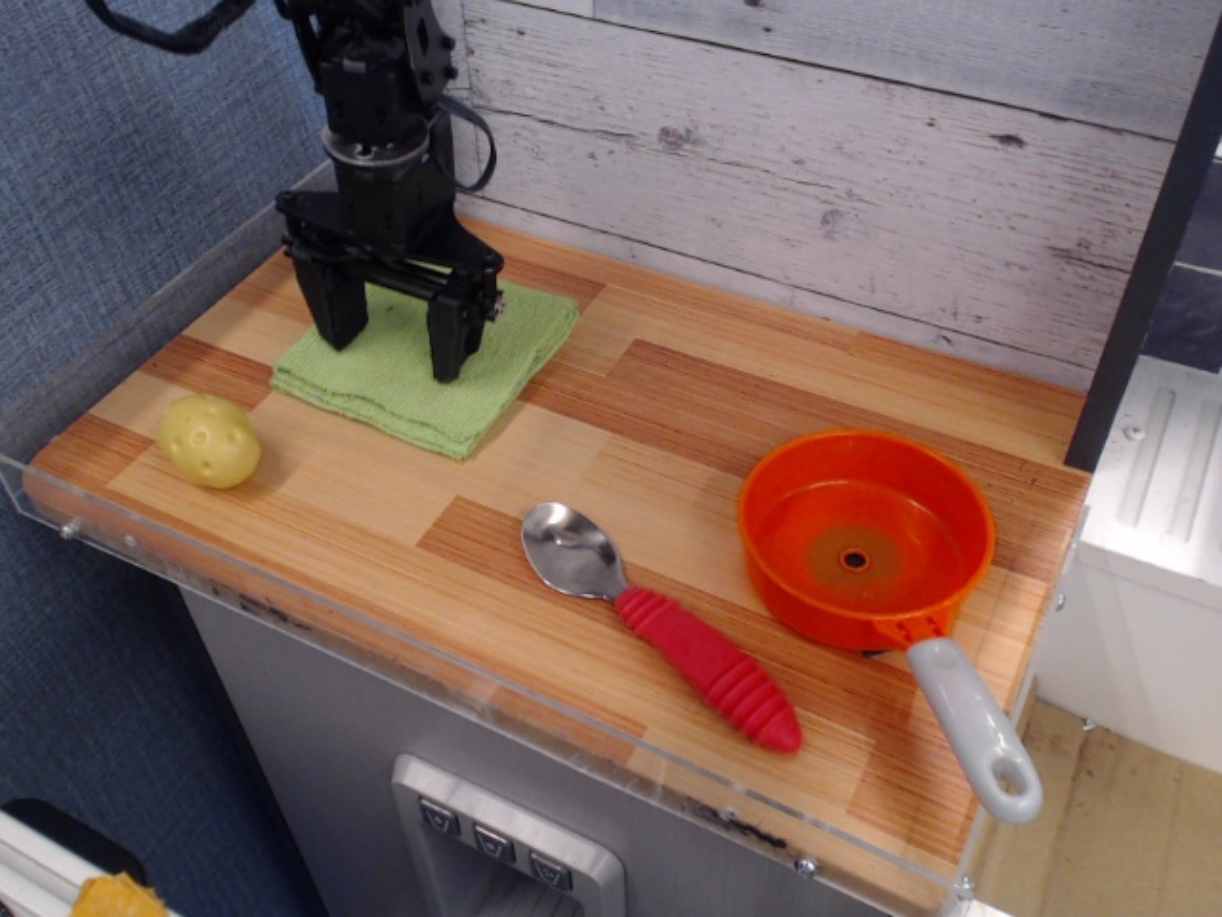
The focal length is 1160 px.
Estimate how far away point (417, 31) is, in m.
0.401
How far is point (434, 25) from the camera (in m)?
0.417
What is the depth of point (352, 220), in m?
0.461
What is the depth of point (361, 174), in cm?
44.2
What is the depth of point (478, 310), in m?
0.478
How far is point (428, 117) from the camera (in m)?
0.451
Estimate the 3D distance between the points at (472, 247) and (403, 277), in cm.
3.5
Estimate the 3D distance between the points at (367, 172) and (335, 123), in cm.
2.2
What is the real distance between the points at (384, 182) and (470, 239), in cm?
4.5
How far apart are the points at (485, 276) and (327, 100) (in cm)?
8.9
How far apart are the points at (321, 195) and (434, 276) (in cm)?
5.9
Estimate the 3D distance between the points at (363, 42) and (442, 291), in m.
0.103
